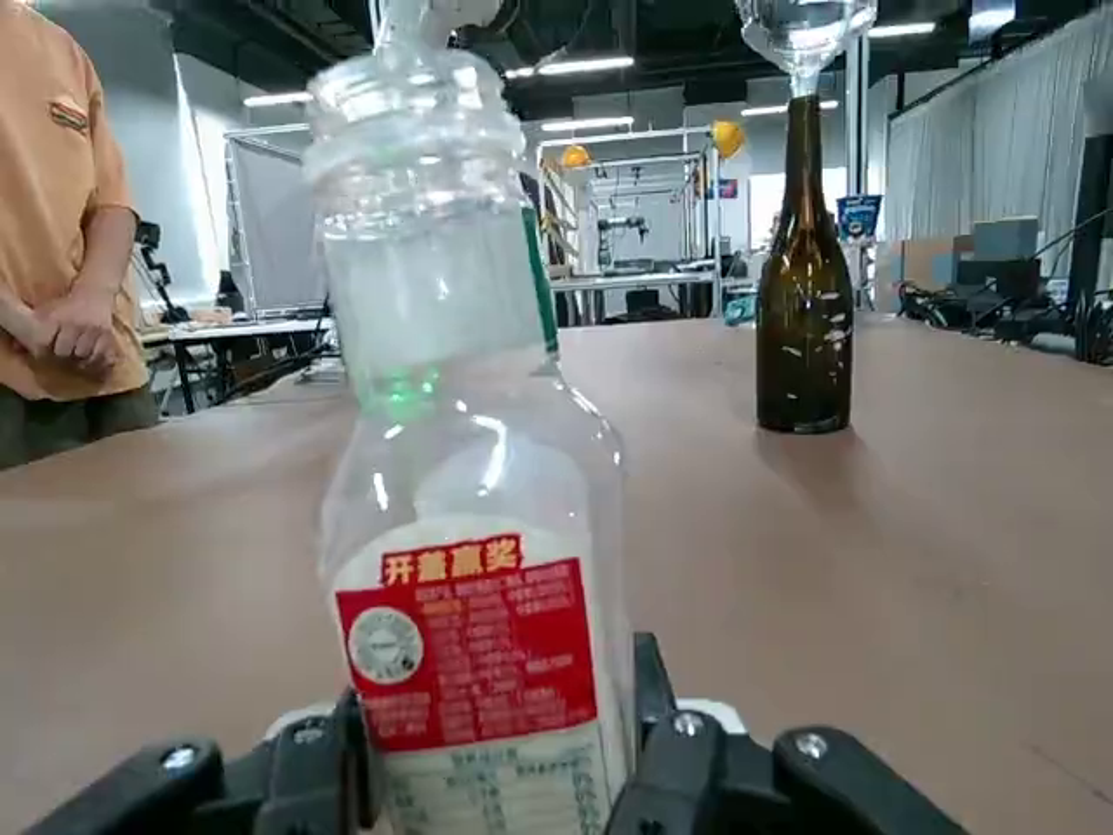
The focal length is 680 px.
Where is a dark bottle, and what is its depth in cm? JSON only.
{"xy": [806, 294], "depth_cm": 59.4}
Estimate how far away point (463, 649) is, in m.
0.11
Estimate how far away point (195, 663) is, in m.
0.31
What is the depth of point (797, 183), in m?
0.59
